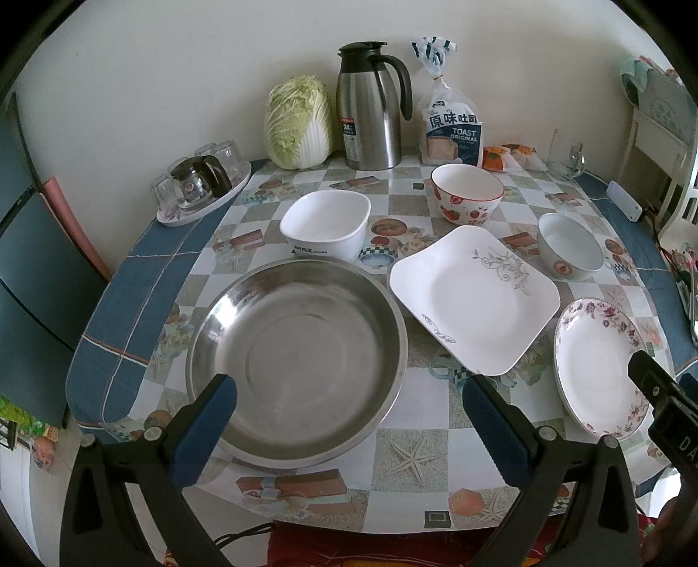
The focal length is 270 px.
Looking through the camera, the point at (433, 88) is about 40.1cm away.
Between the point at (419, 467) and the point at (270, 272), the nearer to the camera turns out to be the point at (419, 467).
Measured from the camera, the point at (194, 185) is 47.3cm away.
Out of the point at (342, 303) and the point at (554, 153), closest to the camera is the point at (342, 303).
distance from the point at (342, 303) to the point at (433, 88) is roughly 48.1cm
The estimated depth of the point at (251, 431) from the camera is 23.3cm.
